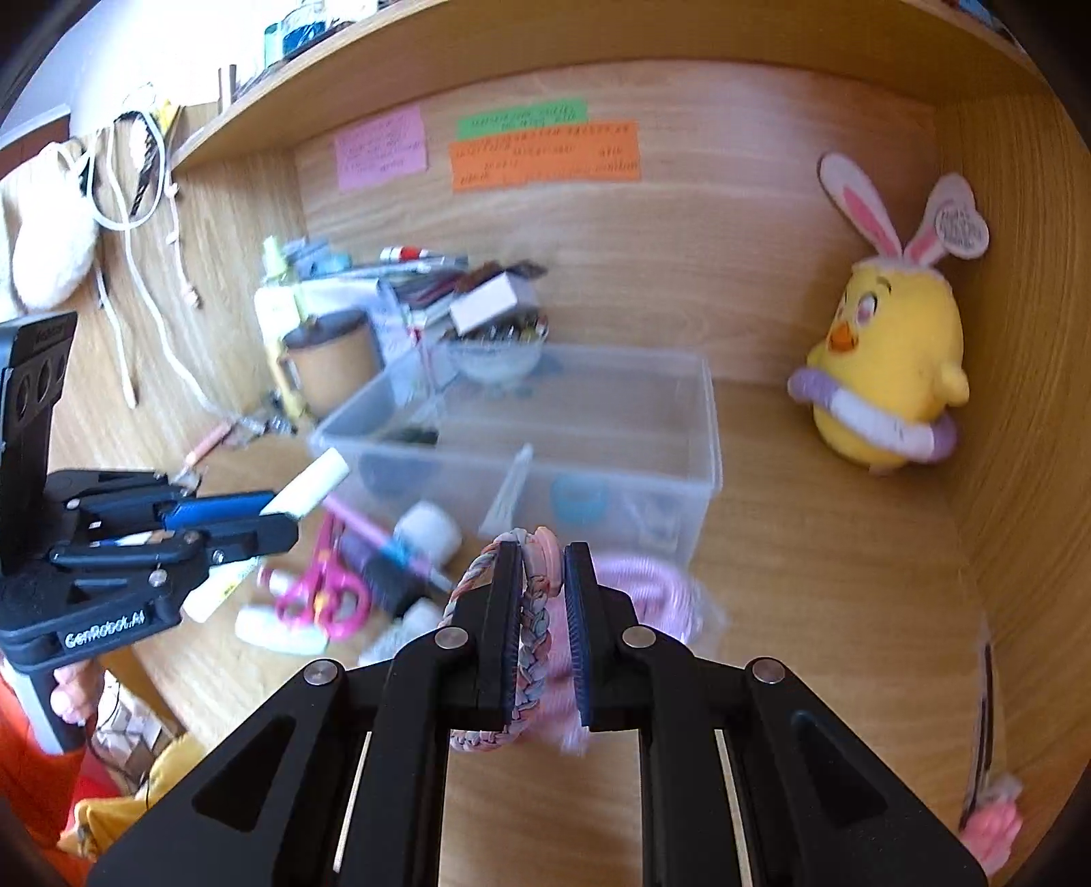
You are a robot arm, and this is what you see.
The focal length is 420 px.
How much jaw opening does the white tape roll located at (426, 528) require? Approximately 4.0 cm
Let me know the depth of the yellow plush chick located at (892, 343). Approximately 21.3 cm
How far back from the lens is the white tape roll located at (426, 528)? Approximately 24.3 cm
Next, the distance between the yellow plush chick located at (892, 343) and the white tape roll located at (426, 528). Approximately 34.2 cm
